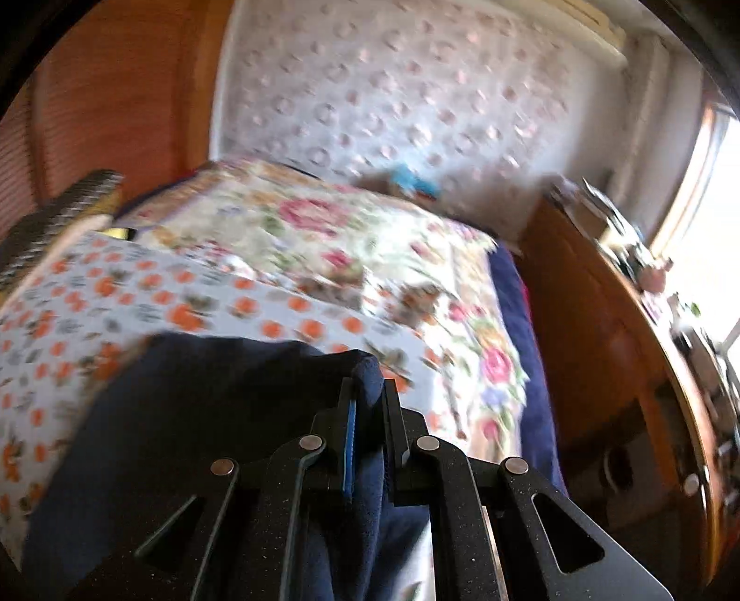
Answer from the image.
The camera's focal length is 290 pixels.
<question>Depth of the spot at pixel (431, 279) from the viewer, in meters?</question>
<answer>roughly 0.855 m</answer>
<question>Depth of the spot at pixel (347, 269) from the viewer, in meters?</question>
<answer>roughly 0.797 m</answer>
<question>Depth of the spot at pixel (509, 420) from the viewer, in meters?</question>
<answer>roughly 0.474 m</answer>
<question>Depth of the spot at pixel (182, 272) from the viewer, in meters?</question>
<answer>roughly 0.308 m</answer>
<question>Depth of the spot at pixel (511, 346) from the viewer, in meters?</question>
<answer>roughly 0.662 m</answer>
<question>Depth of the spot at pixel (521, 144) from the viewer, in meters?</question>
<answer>roughly 1.347 m</answer>
